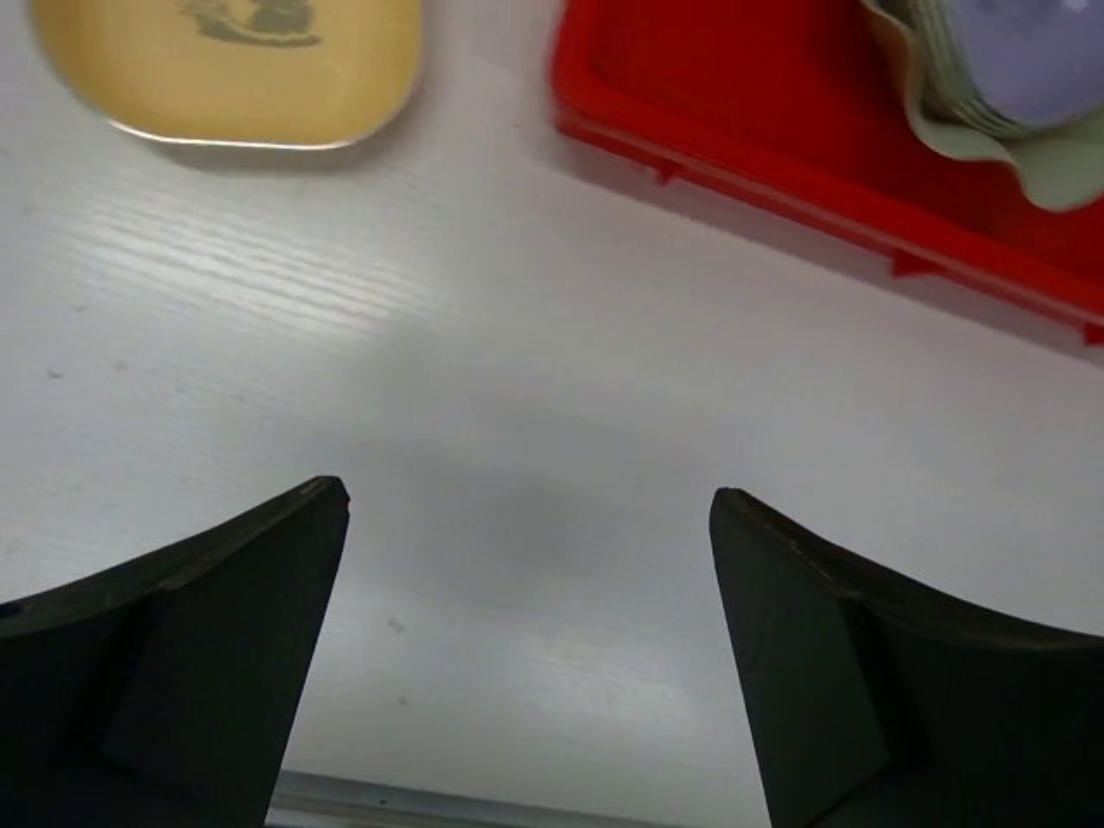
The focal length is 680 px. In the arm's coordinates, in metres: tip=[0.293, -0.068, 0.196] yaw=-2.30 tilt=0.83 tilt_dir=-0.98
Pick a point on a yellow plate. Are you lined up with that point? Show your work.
Yellow plate: at (225, 69)
Spot straight below the gripper: (443, 422)
Gap right in the image ≈ -0.093 m
Gap up in the image ≈ 0.153 m
Image right, in the arm's axes = (cos(yaw), sin(yaw)) = (cos(-2.30), sin(-2.30)) = (-0.666, -0.746)
Image up, in the arm's axes = (-sin(yaw), cos(yaw)) = (0.746, -0.666)
Move = gap right × image right + gap up × image up = -0.093 × (-0.666, -0.746) + 0.153 × (0.746, -0.666) = (0.176, -0.033) m
Goal = tip + move = (0.293, -0.068) + (0.176, -0.033) = (0.469, -0.101) m
Distance to move = √(0.176² + (-0.033)²) = 0.179 m
Lined up (within 0.02 m)? 0.179 ≥ 0.02, so no
